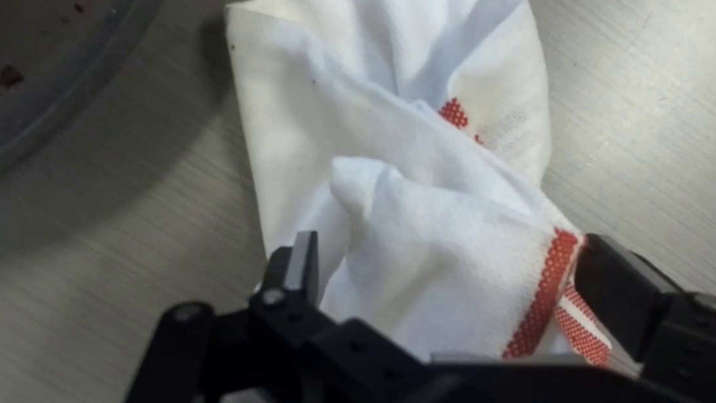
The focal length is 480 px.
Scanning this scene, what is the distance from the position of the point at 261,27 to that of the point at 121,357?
0.159 meters

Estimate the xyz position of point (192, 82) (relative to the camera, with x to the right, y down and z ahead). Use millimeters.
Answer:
(-69, -50, 197)

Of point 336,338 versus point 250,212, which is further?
point 250,212

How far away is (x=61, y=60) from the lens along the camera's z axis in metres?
0.188

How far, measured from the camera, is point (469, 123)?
0.509 ft

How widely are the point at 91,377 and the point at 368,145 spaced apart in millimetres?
171

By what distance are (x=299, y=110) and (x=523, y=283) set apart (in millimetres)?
91

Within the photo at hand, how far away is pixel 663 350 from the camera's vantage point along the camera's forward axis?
3.55 inches

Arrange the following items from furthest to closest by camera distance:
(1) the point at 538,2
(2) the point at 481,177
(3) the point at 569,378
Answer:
(1) the point at 538,2, (2) the point at 481,177, (3) the point at 569,378

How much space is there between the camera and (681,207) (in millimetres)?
206

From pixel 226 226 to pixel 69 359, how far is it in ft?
0.312

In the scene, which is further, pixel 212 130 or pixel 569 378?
pixel 212 130

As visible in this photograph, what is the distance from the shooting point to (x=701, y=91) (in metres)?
0.198

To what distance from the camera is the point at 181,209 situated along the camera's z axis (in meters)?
0.205

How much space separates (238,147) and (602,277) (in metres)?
0.144

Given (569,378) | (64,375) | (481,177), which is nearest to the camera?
(569,378)

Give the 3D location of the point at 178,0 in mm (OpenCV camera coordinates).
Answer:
(-73, -81, 192)

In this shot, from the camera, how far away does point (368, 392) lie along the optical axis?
0.080 metres

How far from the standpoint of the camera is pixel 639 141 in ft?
0.660

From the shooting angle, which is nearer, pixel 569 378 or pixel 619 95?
pixel 569 378

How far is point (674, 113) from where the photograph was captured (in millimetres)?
199

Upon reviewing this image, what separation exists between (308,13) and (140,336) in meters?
0.157

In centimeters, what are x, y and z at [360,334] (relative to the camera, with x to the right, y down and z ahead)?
(0.0, 2.6, 9.3)
